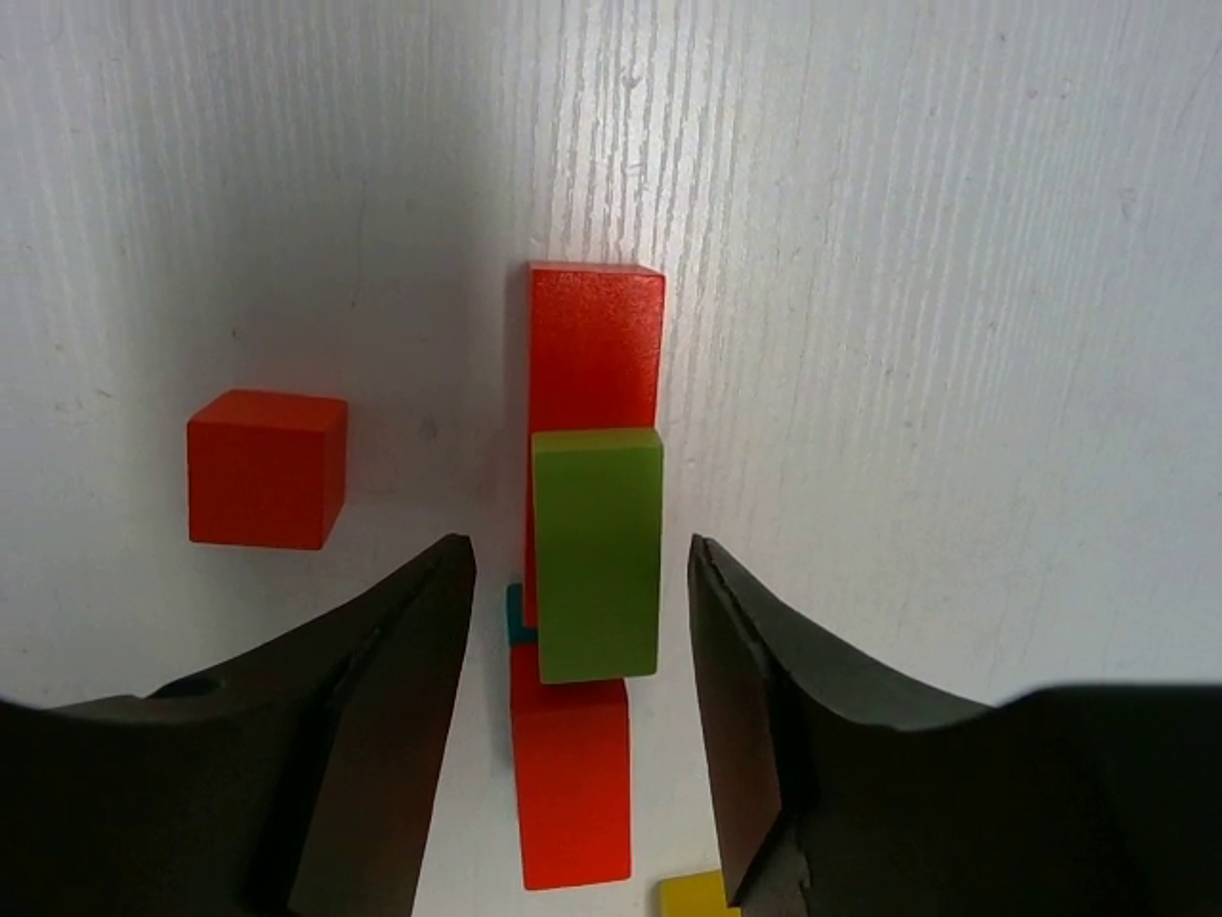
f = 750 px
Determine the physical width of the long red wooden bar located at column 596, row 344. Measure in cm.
2.5
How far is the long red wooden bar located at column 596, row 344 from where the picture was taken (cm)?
14.2
